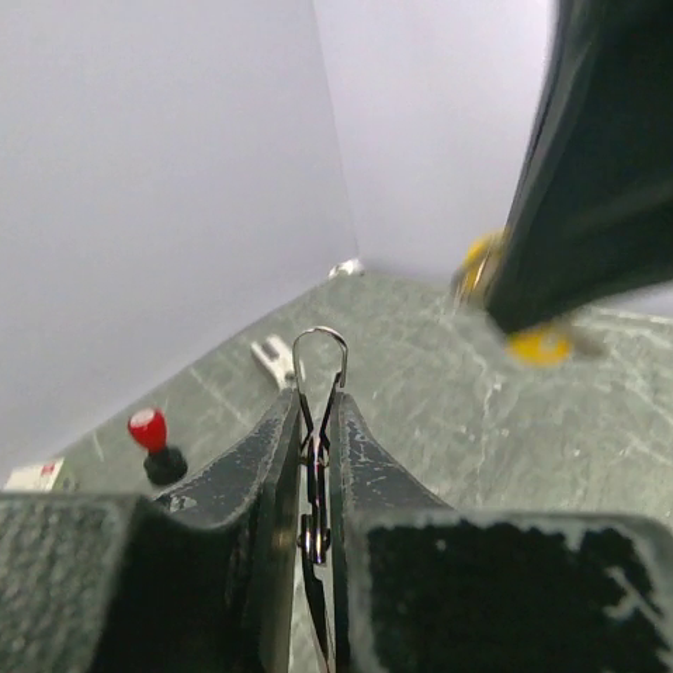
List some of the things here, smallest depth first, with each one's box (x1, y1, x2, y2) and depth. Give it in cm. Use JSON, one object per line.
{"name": "small white object", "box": [3, 458, 77, 492], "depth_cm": 53.6}
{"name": "red and black joystick", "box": [128, 407, 188, 486], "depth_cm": 54.5}
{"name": "small white object", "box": [250, 334, 295, 391], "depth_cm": 68.7}
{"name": "small white object", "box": [329, 259, 365, 278], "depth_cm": 98.3}

